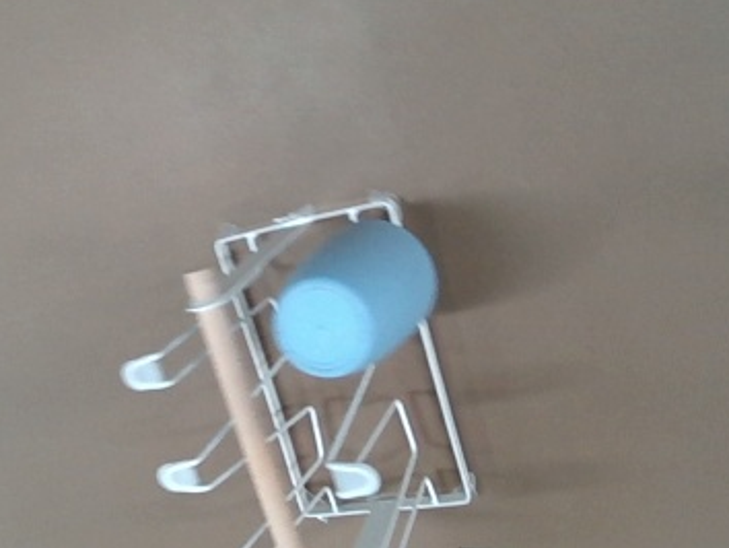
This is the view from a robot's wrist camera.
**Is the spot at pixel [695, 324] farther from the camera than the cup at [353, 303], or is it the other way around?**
spot at pixel [695, 324]

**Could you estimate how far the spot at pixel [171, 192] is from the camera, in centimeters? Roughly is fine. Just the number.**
58

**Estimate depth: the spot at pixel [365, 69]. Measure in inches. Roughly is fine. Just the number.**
20

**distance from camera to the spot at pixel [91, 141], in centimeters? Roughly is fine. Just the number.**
58

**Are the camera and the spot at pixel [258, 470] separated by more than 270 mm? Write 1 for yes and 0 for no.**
1

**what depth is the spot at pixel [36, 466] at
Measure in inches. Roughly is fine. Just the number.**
27

